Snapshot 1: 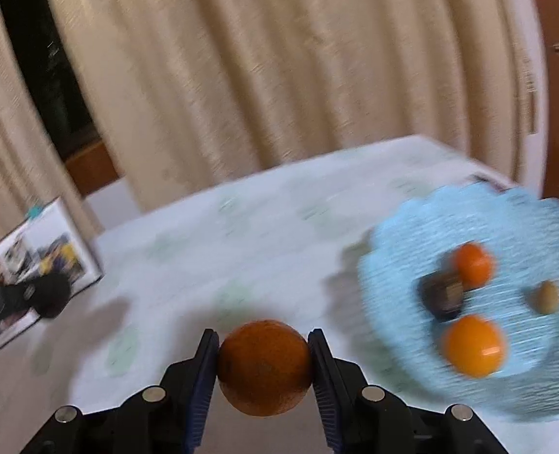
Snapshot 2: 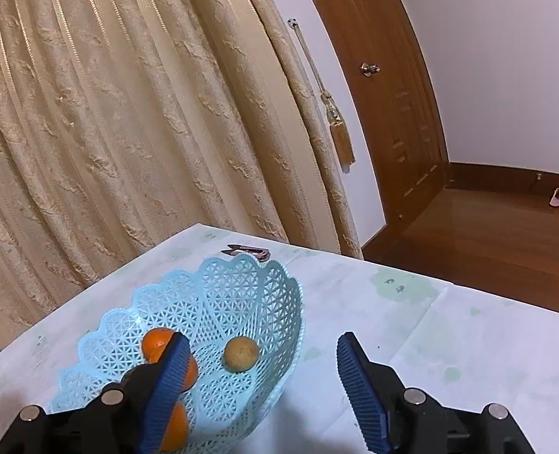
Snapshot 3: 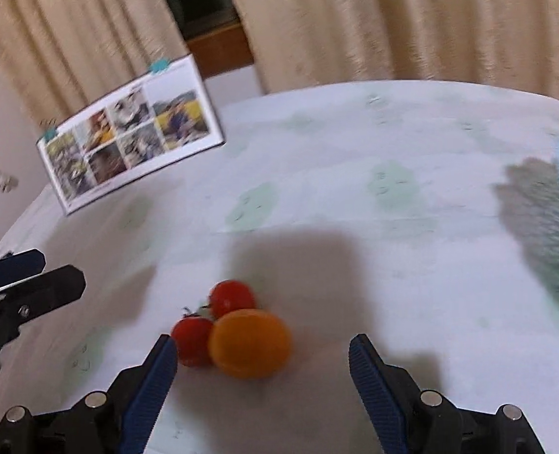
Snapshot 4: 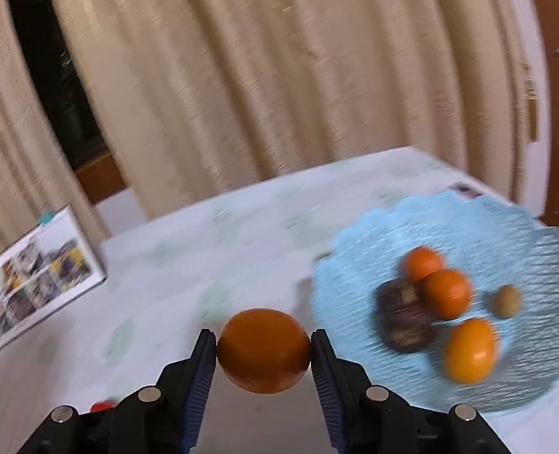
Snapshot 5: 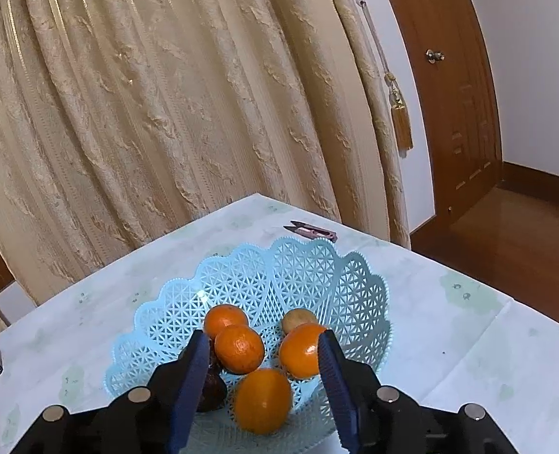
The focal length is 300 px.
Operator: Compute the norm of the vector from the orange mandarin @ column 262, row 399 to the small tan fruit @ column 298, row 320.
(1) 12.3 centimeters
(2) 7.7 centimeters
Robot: 2
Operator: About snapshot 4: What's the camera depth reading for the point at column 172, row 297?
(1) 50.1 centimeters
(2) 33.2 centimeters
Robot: 2
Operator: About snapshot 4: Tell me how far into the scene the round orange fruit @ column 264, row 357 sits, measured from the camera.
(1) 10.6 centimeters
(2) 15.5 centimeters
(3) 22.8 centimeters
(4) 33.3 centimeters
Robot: 1
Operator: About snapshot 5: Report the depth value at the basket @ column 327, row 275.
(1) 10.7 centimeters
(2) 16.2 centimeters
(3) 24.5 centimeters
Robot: 3
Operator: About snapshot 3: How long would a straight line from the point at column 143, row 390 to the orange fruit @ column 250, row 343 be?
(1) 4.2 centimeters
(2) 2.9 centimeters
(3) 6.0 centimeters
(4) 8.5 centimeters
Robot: 3
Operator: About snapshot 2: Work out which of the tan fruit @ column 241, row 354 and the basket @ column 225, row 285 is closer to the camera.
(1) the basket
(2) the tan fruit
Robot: 2
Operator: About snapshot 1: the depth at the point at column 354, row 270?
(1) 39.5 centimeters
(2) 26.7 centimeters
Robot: 2
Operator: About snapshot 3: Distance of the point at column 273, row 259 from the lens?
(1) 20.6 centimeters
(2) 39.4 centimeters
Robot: 1
